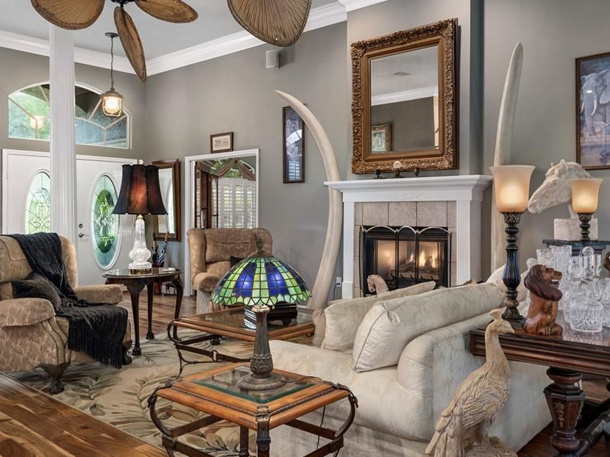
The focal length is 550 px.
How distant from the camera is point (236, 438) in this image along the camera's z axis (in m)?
2.81

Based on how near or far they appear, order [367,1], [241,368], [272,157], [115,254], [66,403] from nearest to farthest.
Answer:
1. [241,368]
2. [66,403]
3. [367,1]
4. [272,157]
5. [115,254]

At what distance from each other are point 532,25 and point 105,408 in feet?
14.2

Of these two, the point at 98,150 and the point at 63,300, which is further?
the point at 98,150

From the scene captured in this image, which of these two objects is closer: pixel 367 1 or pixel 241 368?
pixel 241 368

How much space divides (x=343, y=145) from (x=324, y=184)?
51cm

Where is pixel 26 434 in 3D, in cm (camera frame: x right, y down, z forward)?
(-146, 108, 291)

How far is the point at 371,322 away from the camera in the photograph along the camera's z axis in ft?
6.88

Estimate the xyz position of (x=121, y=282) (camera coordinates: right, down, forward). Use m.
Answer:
(-1.51, 0.44, 4.54)

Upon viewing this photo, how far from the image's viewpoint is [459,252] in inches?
186

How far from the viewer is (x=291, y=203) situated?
21.2ft

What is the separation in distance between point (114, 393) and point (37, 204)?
450 centimetres

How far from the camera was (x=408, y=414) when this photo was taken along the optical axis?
76.8 inches

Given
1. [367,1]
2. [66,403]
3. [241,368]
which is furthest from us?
[367,1]

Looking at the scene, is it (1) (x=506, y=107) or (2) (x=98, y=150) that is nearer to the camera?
(1) (x=506, y=107)

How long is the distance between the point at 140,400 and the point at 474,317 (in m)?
2.15

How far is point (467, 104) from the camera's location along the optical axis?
473cm

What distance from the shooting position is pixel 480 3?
15.7ft

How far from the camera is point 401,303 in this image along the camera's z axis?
2.13m

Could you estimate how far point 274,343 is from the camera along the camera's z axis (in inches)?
99.3

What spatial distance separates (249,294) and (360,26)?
14.1 ft

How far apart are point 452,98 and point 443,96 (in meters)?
0.10

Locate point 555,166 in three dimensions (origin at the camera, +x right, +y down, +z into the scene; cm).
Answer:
(186, -46, 399)
